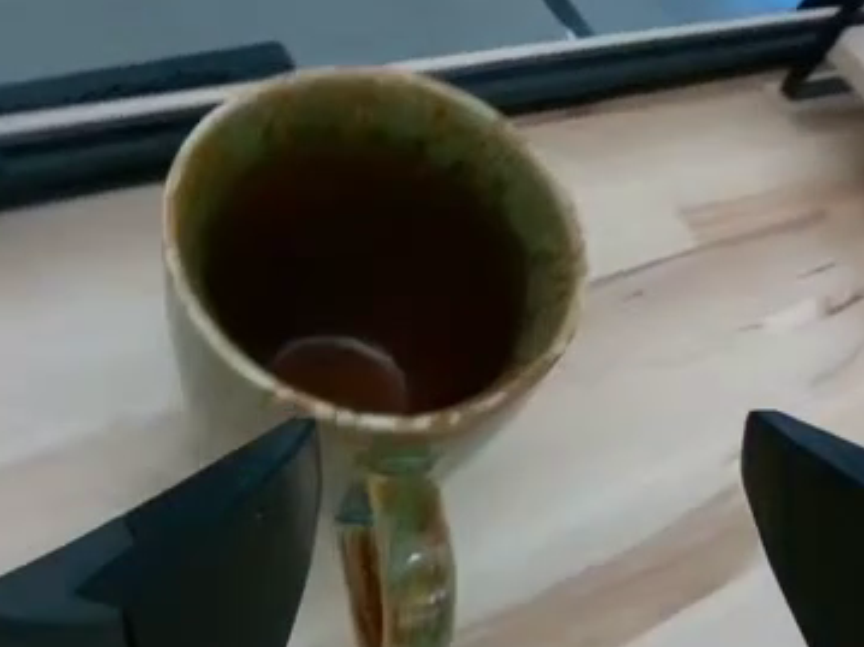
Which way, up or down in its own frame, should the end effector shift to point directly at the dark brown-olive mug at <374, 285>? Down
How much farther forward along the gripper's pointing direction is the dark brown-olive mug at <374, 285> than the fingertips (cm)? ~15.0 centimetres
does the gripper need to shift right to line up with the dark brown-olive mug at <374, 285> No
